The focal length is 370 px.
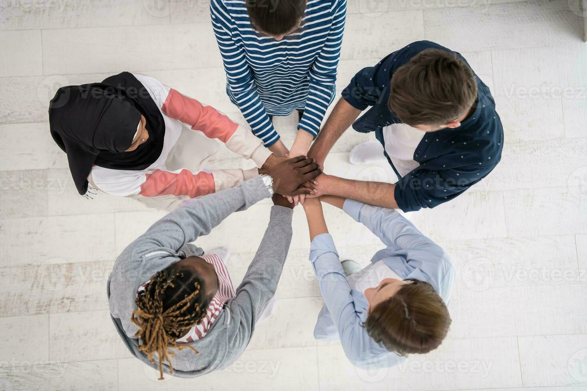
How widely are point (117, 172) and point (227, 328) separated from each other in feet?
2.50

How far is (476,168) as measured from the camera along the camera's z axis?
47.0 inches

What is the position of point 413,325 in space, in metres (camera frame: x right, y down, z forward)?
(0.38, 0.41, 1.15)

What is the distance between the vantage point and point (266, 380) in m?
2.15

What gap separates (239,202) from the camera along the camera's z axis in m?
1.48

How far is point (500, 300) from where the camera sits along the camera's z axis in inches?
85.4

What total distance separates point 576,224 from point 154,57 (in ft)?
9.02

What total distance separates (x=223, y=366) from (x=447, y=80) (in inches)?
45.1

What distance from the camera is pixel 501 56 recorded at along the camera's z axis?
227 cm

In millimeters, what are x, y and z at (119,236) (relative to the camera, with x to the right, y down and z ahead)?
(-1039, 246, 2186)

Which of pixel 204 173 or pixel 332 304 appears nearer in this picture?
pixel 332 304

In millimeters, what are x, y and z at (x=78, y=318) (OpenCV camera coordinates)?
(-1266, 722, 2154)

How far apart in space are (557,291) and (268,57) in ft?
7.03

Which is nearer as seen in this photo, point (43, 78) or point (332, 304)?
point (332, 304)

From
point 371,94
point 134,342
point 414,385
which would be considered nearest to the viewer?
point 134,342

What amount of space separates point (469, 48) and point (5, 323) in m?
3.26

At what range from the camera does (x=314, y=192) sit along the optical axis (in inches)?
64.7

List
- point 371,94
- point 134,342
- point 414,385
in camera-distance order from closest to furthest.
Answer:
point 134,342 < point 371,94 < point 414,385

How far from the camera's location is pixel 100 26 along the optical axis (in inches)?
89.5

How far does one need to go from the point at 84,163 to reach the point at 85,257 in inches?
41.7

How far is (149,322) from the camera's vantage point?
1.09m

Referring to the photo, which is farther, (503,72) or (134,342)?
(503,72)

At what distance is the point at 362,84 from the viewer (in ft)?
4.73
